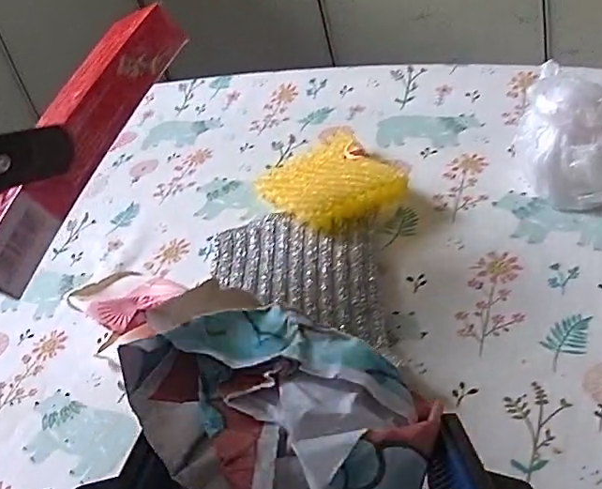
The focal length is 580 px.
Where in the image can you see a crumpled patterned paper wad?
[290, 414]

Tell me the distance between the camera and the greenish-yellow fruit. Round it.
I can't see the greenish-yellow fruit here.

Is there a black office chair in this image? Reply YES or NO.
NO

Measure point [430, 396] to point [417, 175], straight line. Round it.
The vector from point [430, 396] to point [417, 175] has a length of 0.14 meters.

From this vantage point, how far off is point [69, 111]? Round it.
Point [69, 111] sits 0.21 meters from the camera.

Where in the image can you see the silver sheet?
[299, 273]

